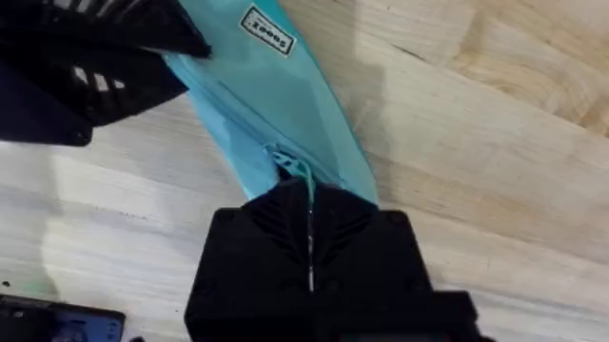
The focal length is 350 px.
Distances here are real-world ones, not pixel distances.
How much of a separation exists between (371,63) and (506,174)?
18.4 centimetres

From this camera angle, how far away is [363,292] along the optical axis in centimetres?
12.5

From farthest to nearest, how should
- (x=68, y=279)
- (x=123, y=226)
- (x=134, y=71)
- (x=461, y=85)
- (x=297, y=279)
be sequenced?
(x=68, y=279), (x=123, y=226), (x=461, y=85), (x=134, y=71), (x=297, y=279)

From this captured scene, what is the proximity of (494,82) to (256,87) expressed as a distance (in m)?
0.204

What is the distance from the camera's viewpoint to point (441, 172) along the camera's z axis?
33.2 centimetres

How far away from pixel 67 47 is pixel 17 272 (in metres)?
0.327

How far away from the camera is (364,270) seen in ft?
0.441

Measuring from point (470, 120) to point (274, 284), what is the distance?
248mm

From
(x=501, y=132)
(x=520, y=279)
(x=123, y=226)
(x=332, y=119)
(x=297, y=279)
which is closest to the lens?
(x=297, y=279)

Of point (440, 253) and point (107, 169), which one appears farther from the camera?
point (440, 253)

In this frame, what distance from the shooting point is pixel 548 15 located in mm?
261

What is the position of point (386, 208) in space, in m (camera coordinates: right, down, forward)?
(0.079, 0.043, 0.351)

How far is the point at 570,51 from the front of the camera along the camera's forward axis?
10.94 inches

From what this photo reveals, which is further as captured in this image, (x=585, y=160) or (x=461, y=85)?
(x=585, y=160)

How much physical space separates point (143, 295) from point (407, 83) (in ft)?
1.169

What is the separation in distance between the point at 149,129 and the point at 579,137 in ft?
1.261

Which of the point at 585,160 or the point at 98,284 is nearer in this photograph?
the point at 585,160

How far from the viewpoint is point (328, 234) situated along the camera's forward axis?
0.529ft

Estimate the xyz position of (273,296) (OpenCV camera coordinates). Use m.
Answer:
(-0.012, 0.046, 0.122)

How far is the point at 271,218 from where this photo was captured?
165 mm

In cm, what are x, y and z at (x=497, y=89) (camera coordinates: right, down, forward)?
(15.8, -6.4, 29.0)

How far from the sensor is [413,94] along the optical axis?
28.6 centimetres

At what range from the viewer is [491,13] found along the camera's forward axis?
0.842ft
